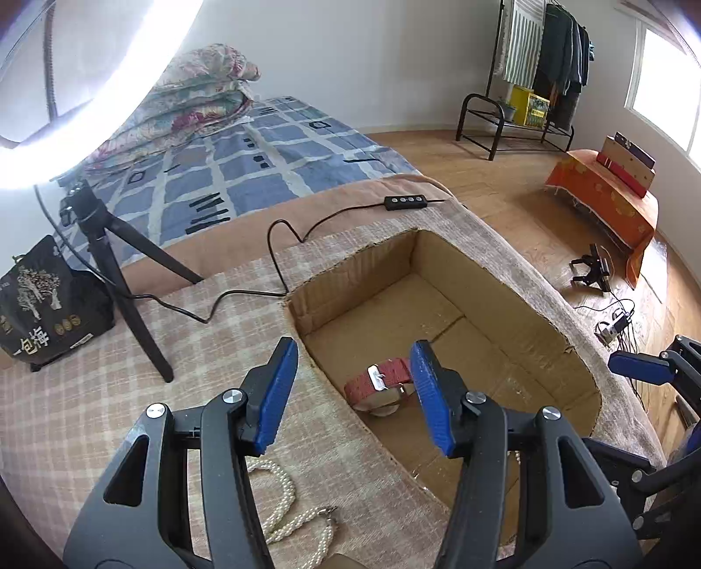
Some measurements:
Input: Could you figure out which of pixel x=387, y=62 and pixel x=391, y=493 is farther away?
Output: pixel x=387, y=62
Input: Camera distance of the red-strapped watch?
Output: 16.8 cm
